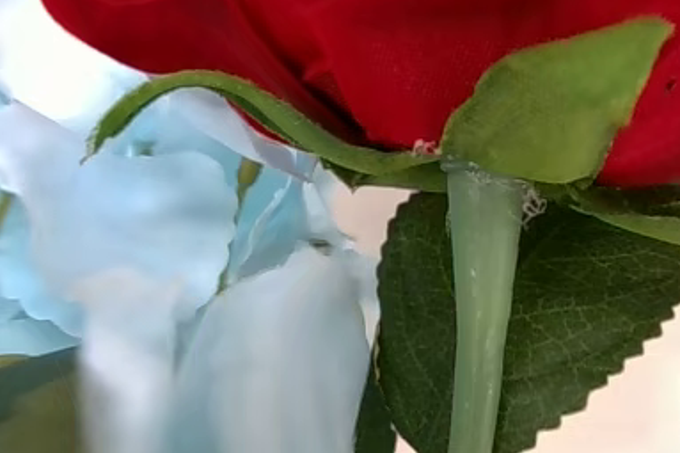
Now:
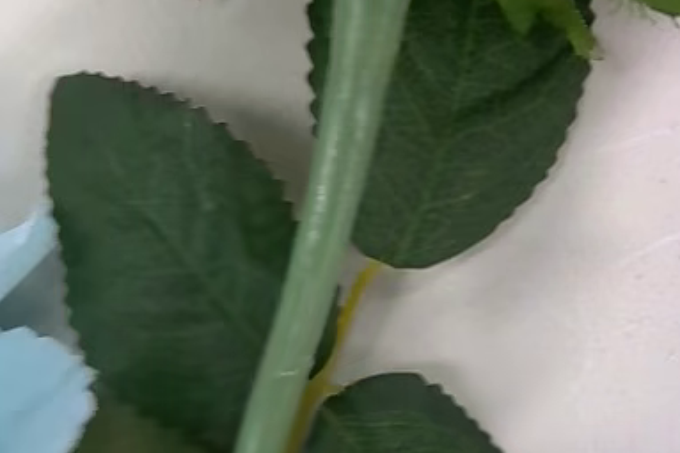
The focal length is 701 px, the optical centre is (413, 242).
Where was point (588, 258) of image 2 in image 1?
out of view
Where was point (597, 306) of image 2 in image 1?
out of view
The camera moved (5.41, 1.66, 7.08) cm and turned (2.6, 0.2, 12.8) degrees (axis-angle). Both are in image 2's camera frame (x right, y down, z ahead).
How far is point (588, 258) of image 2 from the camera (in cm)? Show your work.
In image 1: out of view, so can't triangulate
Depth: about 10.2 cm
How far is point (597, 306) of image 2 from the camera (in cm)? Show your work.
In image 1: out of view, so can't triangulate
Depth: about 10.3 cm
